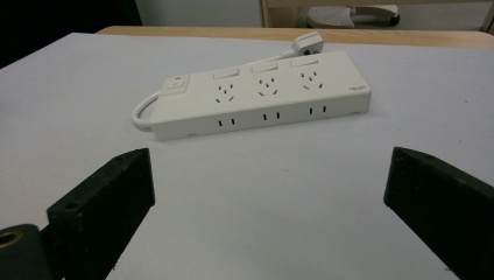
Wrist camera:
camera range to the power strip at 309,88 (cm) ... 24
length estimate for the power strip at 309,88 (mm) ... 209
